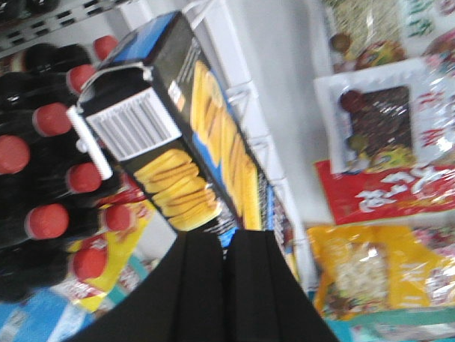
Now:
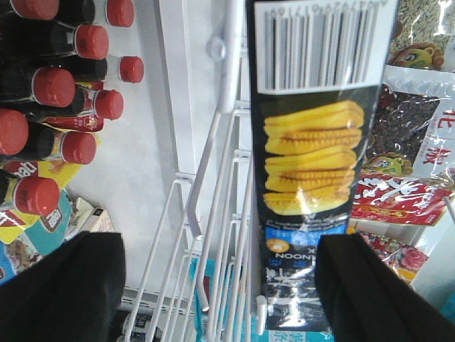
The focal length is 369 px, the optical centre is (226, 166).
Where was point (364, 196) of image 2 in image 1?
[396, 192]
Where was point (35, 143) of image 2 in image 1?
[83, 224]
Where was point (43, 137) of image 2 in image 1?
[88, 217]
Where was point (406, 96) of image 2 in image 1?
[378, 92]
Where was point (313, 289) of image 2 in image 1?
hidden
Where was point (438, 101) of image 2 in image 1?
[409, 88]
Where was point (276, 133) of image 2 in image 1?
[145, 181]
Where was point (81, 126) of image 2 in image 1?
[132, 198]
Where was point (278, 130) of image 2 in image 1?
[145, 179]
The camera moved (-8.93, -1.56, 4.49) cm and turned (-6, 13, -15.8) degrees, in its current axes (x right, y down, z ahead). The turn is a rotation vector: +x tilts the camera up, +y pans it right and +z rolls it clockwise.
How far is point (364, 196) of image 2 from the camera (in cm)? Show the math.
Match in image 1: (396, 192)
Lens distortion: small
Corrected for the turn = (396, 192) rotated by (6, -13, 15.8) degrees = (296, 184)
Disparity in x = 296 - 364 = -68 px
Pixels from centre = 296 - 226 = 70 px
Depth = (focal length * move right - pixels from centre * move ahead) / disparity = (369 * (-8.93) - 70 * 4.49) / (-68) = (-3295.17 - 314.3) / (-68) = -3609.47 / (-68) = 53.1 cm
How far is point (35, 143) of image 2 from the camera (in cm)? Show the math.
Match in image 1: (83, 224)
Lens distortion: small
Corrected for the turn = (83, 224) rotated by (6, -13, 15.8) degrees = (-29, 132)
Disparity in x = -29 - 35 = -64 px
Pixels from centre = -29 - 226 = -255 px
Depth = (focal length * move right - pixels from centre * move ahead) / disparity = (369 * (-8.93) - (-255) * 4.49) / (-64) = (-3295.17 - (-1144.95)) / (-64) = -2150.22 / (-64) = 33.6 cm
